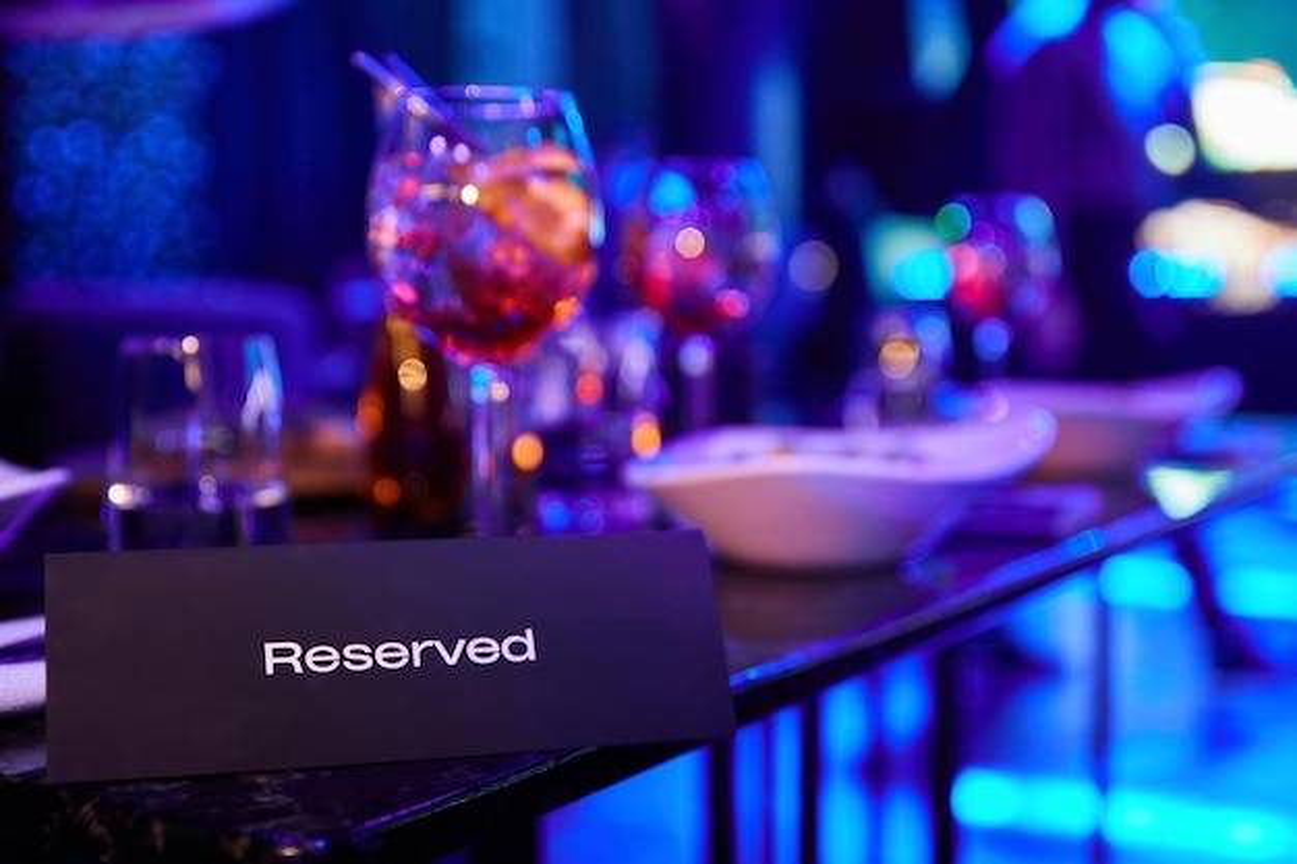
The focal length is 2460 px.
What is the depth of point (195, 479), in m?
1.093
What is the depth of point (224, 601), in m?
0.838
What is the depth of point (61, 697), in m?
0.802
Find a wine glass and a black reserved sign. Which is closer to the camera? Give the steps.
Wine glass: pixel (483, 243), depth: about 105.6 cm
Black reserved sign: pixel (376, 655), depth: about 83.7 cm
Comparison: 83.7 < 105.6
Answer: black reserved sign
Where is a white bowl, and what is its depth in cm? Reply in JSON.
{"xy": [838, 485], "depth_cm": 110.3}
